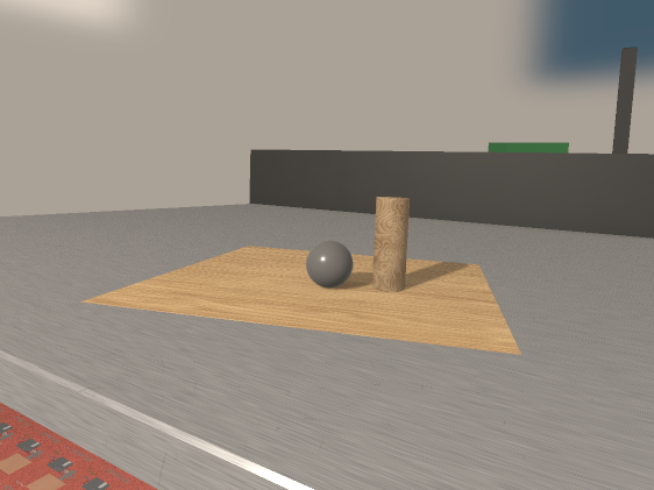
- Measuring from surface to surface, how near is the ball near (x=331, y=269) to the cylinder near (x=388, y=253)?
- ~0.02 m
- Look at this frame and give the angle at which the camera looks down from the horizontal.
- ~9°
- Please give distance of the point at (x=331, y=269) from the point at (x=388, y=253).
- ~0.05 m
